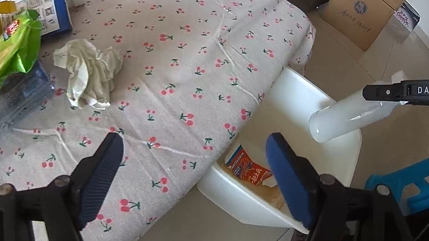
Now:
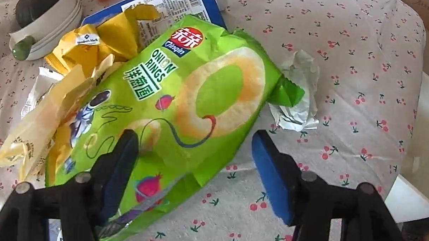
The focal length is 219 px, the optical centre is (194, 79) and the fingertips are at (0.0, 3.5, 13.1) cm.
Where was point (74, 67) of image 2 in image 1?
out of view
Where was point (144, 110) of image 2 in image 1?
out of view
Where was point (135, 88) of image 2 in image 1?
out of view
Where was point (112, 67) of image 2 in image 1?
out of view
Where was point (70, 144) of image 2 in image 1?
out of view
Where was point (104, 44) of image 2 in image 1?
out of view
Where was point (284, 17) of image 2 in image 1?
[131, 11]
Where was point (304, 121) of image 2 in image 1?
[84, 101]
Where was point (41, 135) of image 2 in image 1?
out of view
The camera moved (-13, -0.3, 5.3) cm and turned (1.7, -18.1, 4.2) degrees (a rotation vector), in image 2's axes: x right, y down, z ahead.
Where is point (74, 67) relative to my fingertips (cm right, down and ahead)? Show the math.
Same point in image 1: out of view, so can't triangulate
Depth ≈ 17.9 cm
Right of the camera ≈ -10.9 cm
Down from the camera ≈ -1.1 cm
From the fingertips = (right, down, depth) − fingertips = (-10.9, -1.1, 17.9) − (0.0, 3.5, 13.1) = (-10.9, -4.6, 4.8) cm
Would the fingertips close on that exact spot? no
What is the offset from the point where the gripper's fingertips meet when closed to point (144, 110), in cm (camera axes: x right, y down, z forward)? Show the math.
Same point in image 1: out of view, so can't triangulate
Depth ≈ 13.9 cm
Right of the camera = (x − centre x) × depth ÷ focal length = (144 − 194) × 13.9 ÷ 219 = -3.2 cm
Down from the camera = (y − centre y) × depth ÷ focal length = (110 − 79) × 13.9 ÷ 219 = 2.0 cm
From the fingertips = (right, down, depth) − fingertips = (-3.2, 2.0, 13.9) − (0.0, 3.5, 13.1) = (-3.2, -1.5, 0.8) cm
Would the fingertips close on that exact spot? maybe
